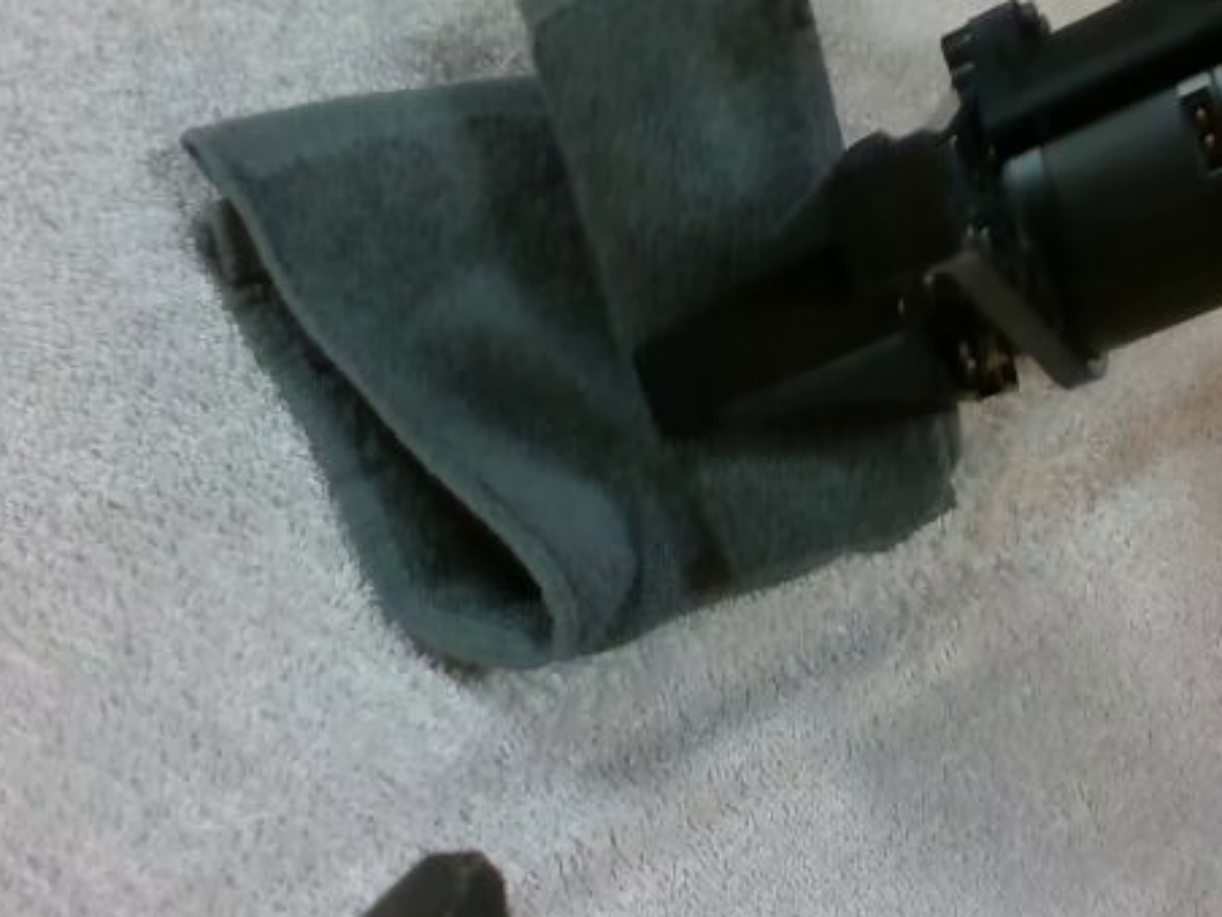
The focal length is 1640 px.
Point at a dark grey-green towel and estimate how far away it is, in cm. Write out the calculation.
Position in the image: (447, 263)
Edges: (502, 81), (695, 604)
Size in the image = √((695 − 502)² + (604 − 81)²) = 557 px
True size ≈ 13.2 cm
Depth = focal length × true size / size in the image = 1640 × 13.2 / 557 = 38.9 cm
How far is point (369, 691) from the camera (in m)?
0.335
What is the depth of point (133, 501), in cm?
32.2
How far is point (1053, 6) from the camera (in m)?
0.548
